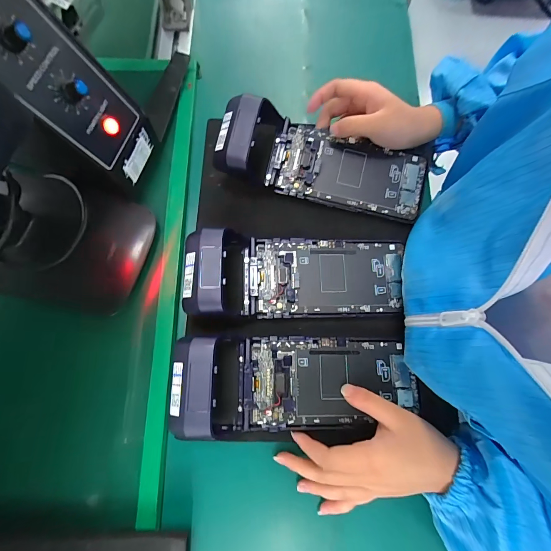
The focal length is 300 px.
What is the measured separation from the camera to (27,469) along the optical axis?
25.4cm

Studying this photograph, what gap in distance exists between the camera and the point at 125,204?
1.003ft

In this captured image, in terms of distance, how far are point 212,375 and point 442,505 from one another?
8.48 inches

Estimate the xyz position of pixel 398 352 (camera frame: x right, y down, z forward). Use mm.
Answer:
(117, 73, 291)

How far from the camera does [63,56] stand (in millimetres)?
223

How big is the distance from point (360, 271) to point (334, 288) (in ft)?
0.109

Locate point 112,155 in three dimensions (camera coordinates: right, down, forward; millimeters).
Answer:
(-141, -104, 264)

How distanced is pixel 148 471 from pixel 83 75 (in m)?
0.329

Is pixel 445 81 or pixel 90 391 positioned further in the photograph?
pixel 445 81

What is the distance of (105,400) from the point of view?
284 mm

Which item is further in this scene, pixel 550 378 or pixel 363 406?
pixel 363 406

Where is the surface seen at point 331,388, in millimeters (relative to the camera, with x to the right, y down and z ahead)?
(52, 105, 281)

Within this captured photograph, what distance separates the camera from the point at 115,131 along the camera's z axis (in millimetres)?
261

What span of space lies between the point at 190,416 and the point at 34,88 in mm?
262

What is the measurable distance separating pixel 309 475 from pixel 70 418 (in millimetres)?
218

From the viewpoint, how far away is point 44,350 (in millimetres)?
281

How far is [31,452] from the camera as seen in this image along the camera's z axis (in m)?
0.260

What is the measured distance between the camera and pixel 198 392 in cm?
24.1

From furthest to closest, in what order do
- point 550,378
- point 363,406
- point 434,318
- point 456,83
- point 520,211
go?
point 456,83
point 363,406
point 434,318
point 520,211
point 550,378

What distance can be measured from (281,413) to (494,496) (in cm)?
16.2

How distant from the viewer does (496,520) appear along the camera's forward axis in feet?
0.694

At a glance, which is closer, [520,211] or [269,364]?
[520,211]

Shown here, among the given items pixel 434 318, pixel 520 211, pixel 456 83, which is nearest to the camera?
pixel 520 211
